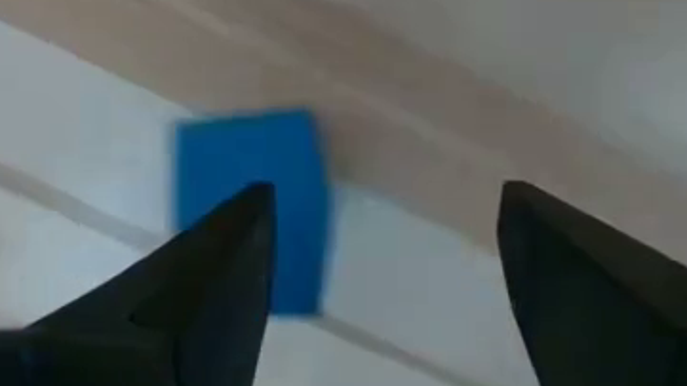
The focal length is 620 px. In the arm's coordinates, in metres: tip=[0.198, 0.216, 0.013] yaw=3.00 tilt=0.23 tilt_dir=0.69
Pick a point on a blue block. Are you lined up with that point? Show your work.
Blue block: at (244, 149)
Spot straight below the gripper: (402, 122)
Error right in the image ≈ -0.032 m
Error up in the image ≈ -0.003 m
Image right, in the arm's axes = (cos(yaw), sin(yaw)) = (cos(3.00), sin(3.00)) = (-0.990, 0.141)
Image up, in the arm's axes = (-sin(yaw), cos(yaw)) = (-0.141, -0.990)
Move = error right × image right + error up × image up = -0.032 × (-0.990, 0.141) + (-0.003) × (-0.141, -0.990) = (0.032, -0.002) m
New position = tip + move = (0.198, 0.216) + (0.032, -0.002) = (0.230, 0.214) m
Length of the move = √(0.032² + (-0.002)²) = 0.032 m
Lined up (within 0.02 m)? 0.032 ≥ 0.02, so no
